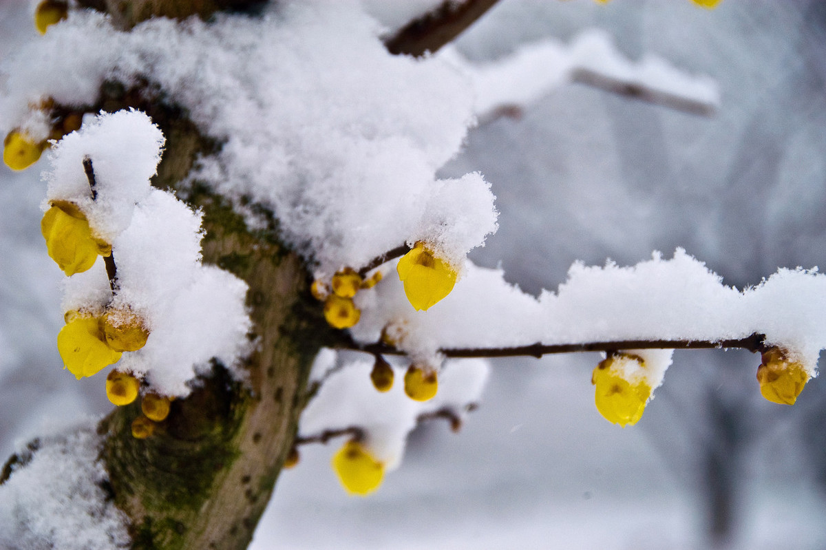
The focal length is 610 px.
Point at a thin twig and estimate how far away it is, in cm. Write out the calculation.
Position in the image: (573, 347)
Edges: (339, 347), (761, 344)
Apparent size = sqrt((761 - 339)^2 + (347 - 344)^2) = 422 px
Real size: about 8.5 cm
Depth = focal length * real size / apparent size = 610 * 8.5 / 422 = 12.3 cm
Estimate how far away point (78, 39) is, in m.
0.136
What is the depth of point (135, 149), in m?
0.089
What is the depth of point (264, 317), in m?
0.134
